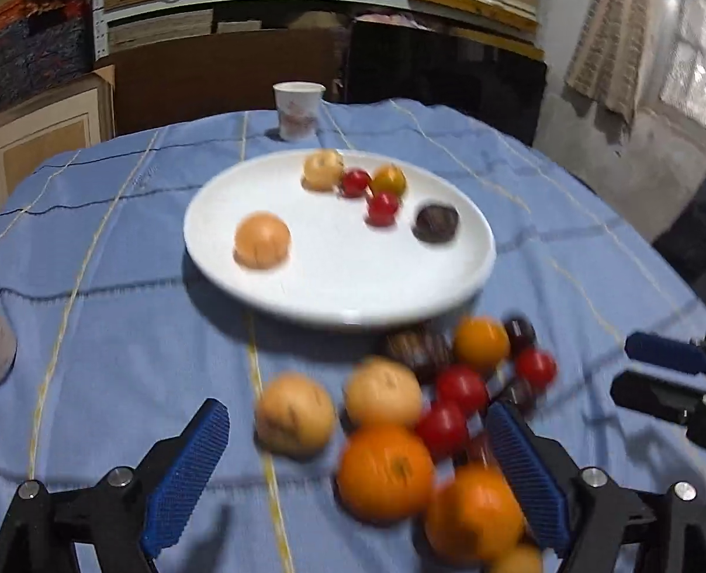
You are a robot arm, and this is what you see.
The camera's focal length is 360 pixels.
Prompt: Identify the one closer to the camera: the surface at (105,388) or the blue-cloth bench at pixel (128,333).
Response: surface at (105,388)

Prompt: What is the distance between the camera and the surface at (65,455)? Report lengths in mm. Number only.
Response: 143

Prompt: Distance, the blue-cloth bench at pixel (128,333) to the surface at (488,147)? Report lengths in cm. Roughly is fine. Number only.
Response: 59

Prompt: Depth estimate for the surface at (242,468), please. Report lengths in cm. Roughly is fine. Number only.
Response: 16

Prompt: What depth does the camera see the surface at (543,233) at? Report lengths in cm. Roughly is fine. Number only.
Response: 37

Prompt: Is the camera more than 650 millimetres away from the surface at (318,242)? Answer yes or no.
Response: no

